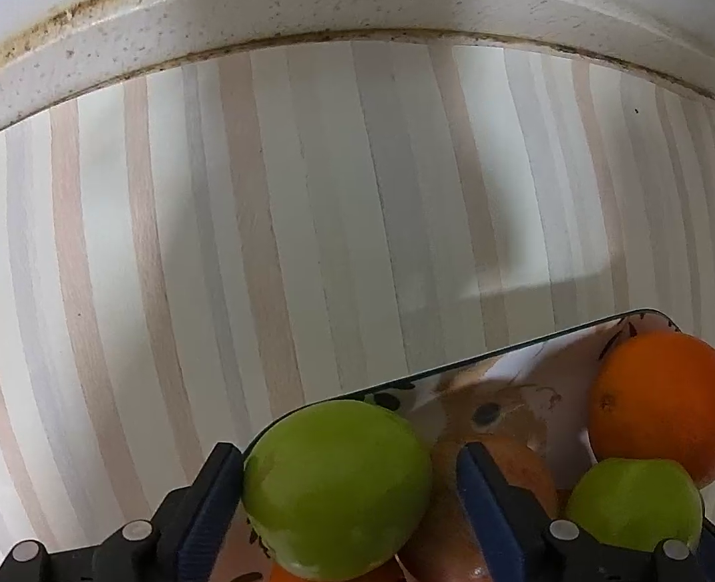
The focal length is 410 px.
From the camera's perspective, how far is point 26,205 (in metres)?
0.138

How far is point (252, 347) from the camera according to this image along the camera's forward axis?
158 millimetres

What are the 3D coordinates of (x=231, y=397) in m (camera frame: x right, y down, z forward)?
(-0.051, 0.043, 0.157)

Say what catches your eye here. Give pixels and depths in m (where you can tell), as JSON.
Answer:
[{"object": "striped cloth", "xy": [211, 235], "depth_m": 0.155}, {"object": "speckled ledge", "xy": [278, 1], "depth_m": 0.132}, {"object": "green apple", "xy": [338, 489], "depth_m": 0.091}, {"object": "reddish apple", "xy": [468, 529]}]

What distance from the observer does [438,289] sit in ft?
0.565

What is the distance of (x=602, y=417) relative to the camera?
0.145m

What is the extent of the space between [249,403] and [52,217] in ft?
0.399

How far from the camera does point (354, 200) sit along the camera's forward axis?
0.166 meters

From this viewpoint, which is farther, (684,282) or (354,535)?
(684,282)

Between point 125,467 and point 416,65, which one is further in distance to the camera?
point 416,65

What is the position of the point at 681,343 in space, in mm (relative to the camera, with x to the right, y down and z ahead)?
(139, 17, 134)

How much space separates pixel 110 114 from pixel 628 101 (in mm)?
283

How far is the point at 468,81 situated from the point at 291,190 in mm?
101

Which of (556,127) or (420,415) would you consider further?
(556,127)

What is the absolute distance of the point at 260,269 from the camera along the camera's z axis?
6.26 inches

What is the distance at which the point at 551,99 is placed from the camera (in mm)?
184

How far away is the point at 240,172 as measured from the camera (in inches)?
6.19

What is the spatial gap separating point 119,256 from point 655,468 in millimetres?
213
